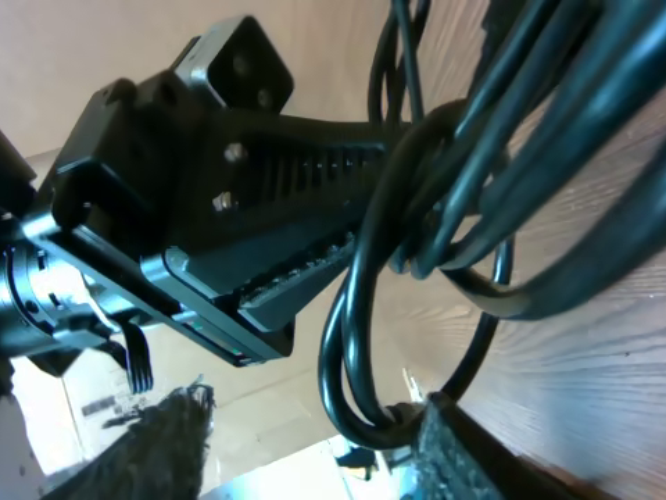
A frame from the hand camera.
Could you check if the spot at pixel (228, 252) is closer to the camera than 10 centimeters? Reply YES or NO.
NO

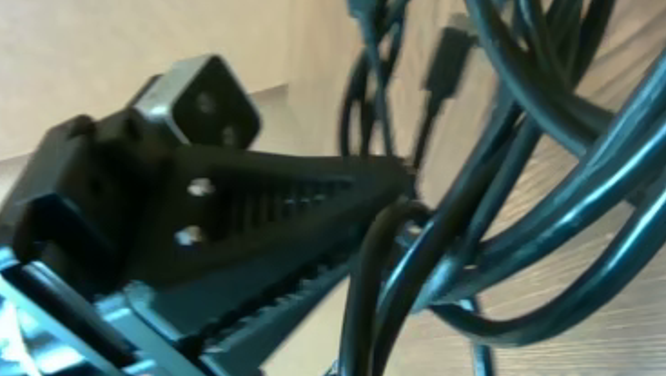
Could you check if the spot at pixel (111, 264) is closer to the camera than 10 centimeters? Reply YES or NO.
NO

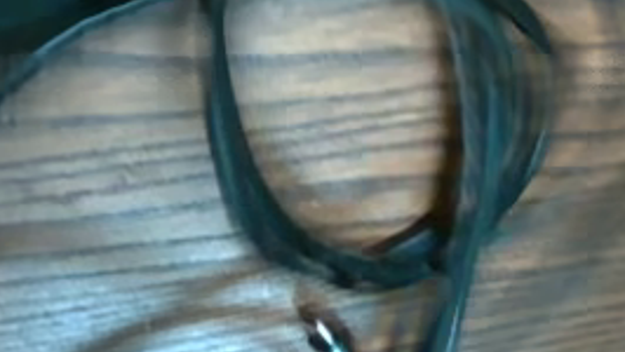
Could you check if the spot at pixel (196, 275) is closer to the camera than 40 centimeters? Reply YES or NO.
YES

